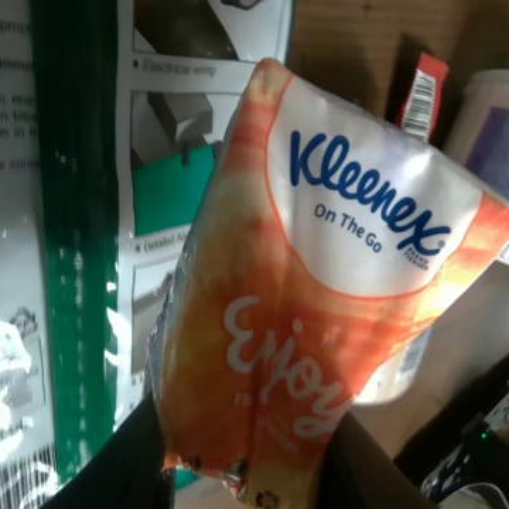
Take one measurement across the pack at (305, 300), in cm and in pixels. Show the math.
Physical size ≈ 6.5 cm
Endpoints: (211, 474), (398, 131)
Size in the image = √((398 - 211)² + (474 - 131)²) = 391 px
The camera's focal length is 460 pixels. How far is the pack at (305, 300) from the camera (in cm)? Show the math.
Distance = focal length · physical size / size in the image = 460 · 6.5 / 391 = 7.6 cm
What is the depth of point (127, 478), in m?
0.063
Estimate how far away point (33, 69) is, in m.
0.097
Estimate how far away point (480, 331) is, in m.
0.447
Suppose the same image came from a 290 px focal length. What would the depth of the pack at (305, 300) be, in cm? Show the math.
Distance = focal length · physical size / size in the image = 290 · 6.5 / 391 = 4.8 cm
